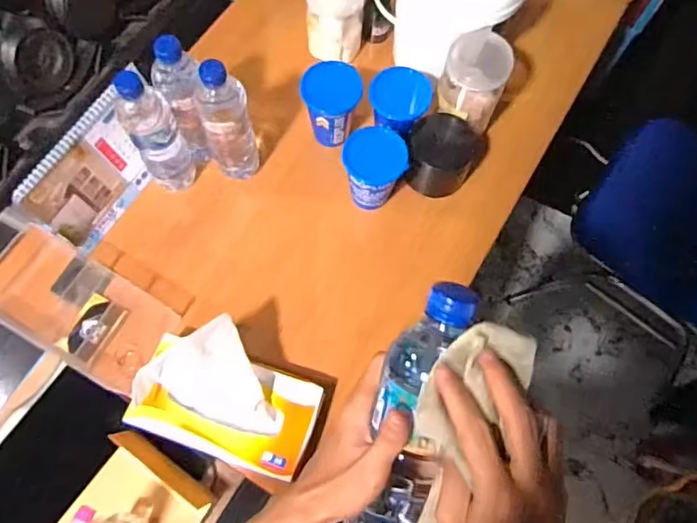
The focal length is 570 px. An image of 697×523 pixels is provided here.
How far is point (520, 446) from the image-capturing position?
1.058ft

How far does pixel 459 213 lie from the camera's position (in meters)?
0.895

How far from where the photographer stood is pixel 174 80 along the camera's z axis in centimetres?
73.2

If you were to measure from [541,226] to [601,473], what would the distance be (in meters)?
0.734

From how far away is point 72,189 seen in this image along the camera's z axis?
79.5cm

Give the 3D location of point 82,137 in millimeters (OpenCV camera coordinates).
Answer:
(-368, -172, 783)

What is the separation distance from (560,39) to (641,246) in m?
0.557

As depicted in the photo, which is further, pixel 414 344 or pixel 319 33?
pixel 319 33

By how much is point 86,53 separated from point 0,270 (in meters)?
0.364

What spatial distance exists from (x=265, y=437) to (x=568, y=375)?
3.952 ft

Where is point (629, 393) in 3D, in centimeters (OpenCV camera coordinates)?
(79.3, 37.2, 159.5)

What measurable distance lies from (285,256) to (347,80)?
275 millimetres

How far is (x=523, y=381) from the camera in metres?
0.345

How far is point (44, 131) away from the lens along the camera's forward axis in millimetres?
902

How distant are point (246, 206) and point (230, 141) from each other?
129 millimetres

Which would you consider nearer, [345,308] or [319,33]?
[345,308]

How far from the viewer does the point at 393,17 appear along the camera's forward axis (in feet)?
2.994

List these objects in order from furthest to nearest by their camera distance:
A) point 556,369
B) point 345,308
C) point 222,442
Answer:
point 556,369 > point 345,308 > point 222,442

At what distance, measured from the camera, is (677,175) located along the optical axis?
1.330 metres

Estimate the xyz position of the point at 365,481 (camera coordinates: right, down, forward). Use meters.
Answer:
(0.011, 0.147, 0.377)

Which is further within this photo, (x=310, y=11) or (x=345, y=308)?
(x=310, y=11)

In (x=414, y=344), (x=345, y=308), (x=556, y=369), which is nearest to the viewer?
(x=414, y=344)

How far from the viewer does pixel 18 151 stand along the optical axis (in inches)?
33.76
